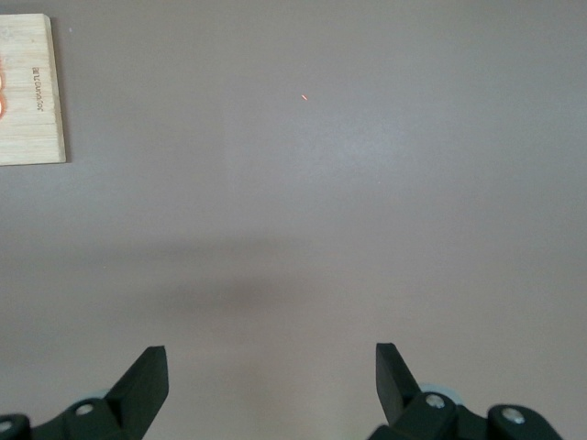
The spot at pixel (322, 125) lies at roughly 60.5cm from the camera.
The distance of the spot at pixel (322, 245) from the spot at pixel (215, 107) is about 30.0cm.
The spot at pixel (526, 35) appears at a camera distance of 59.0cm.
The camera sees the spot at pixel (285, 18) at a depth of 58.6cm.
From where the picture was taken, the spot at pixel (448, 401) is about 10.3cm away.
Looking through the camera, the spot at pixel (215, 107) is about 60.1cm away.
